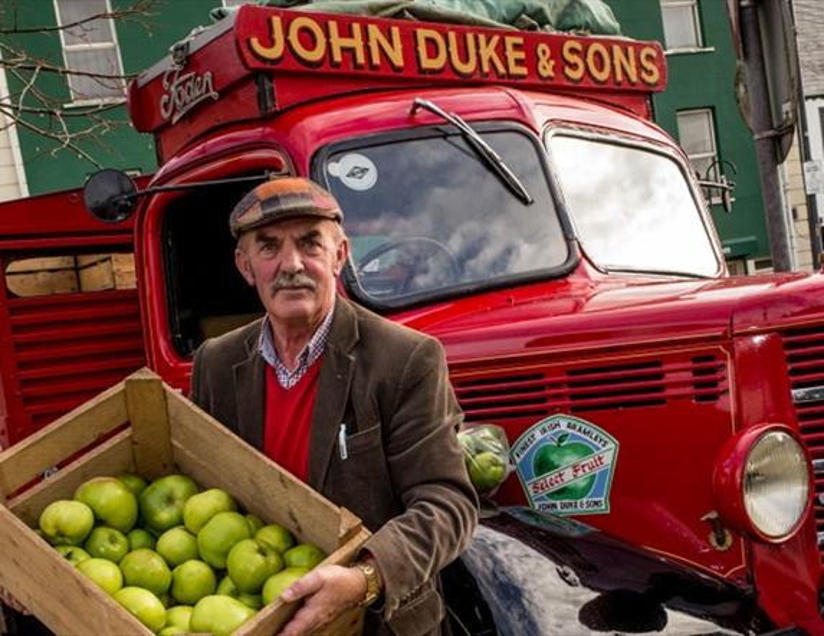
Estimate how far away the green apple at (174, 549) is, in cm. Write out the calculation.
Endpoints: (156, 552), (196, 538)
Physical span ≈ 8.8 cm
Span in the image = √((196 - 156)² + (552 - 538)²) = 42 px
Focal length ≈ 1090 px
Distance = focal length · physical span / span in the image = 1090 · 8.8 / 42 = 228.4 cm
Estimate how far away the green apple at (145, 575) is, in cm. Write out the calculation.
Endpoints: (121, 572), (171, 572)
Physical span ≈ 10.1 cm
Span in the image = 171 - 121 = 50 px
Distance = focal length · physical span / span in the image = 1090 · 10.1 / 50 = 220.2 cm
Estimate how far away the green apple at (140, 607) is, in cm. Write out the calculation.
Endpoints: (119, 589), (163, 627)
Physical span ≈ 11.0 cm
Span in the image = √((163 - 119)² + (627 - 589)²) = 58 px
Distance = focal length · physical span / span in the image = 1090 · 11.0 / 58 = 206.7 cm
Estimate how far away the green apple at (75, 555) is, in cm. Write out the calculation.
Endpoints: (55, 547), (90, 557)
Physical span ≈ 7.5 cm
Span in the image = √((90 - 55)² + (557 - 547)²) = 36 px
Distance = focal length · physical span / span in the image = 1090 · 7.5 / 36 = 227.1 cm
